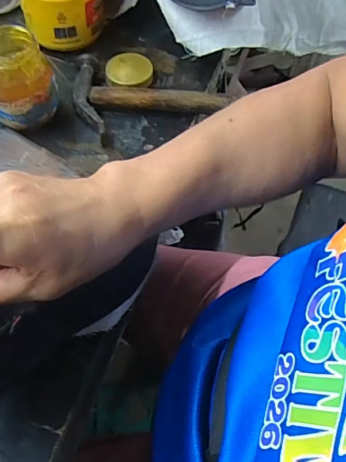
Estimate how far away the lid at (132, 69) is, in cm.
49.7
